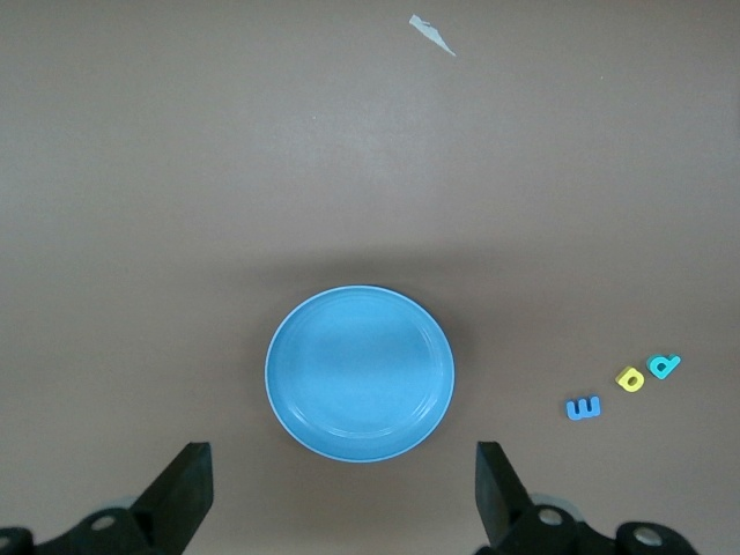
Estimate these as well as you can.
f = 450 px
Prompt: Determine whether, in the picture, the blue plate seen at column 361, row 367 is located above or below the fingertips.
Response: above

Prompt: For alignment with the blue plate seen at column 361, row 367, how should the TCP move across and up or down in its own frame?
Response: 0.003m left, 0.057m down

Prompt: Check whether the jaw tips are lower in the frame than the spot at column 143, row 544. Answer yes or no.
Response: no

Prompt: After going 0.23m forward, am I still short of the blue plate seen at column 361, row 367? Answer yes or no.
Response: yes

